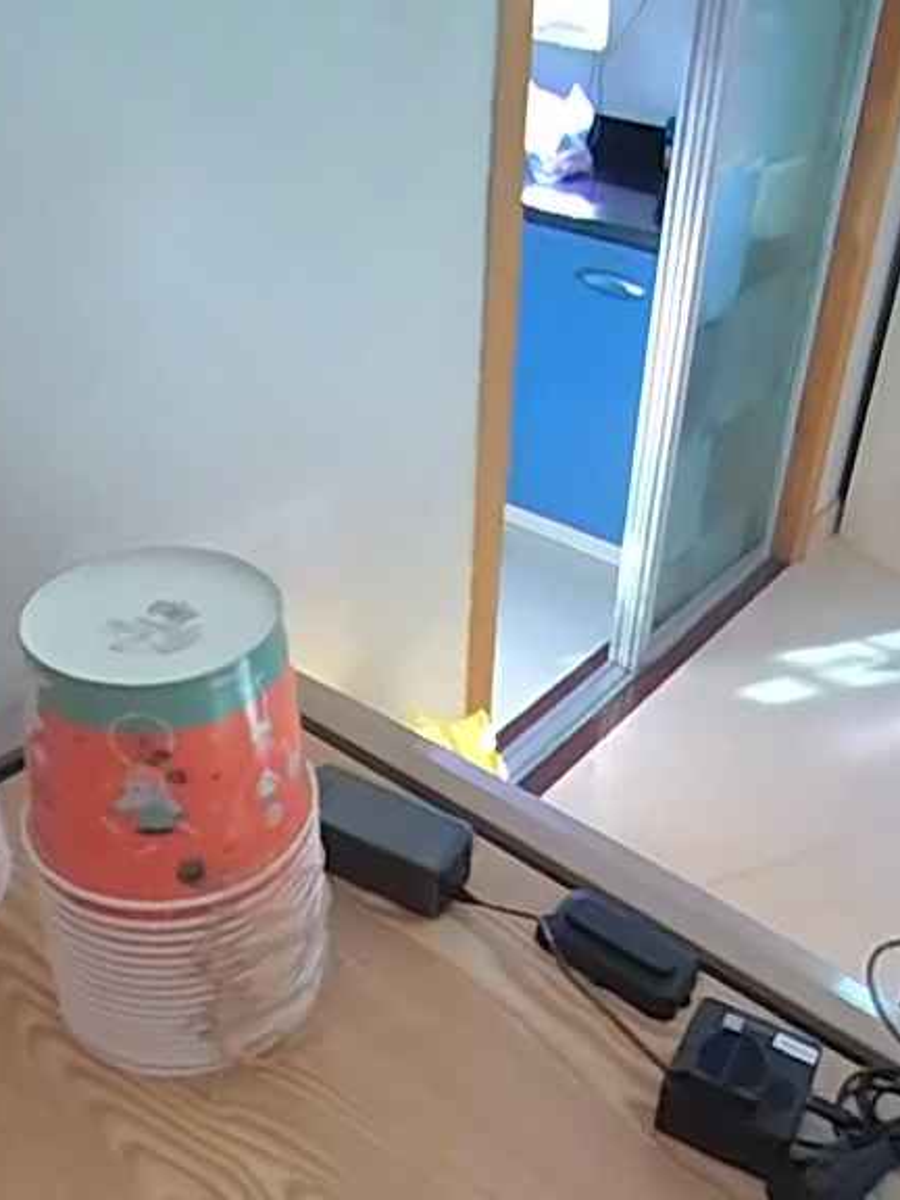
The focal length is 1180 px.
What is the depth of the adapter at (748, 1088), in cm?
69.4
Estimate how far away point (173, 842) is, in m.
0.607
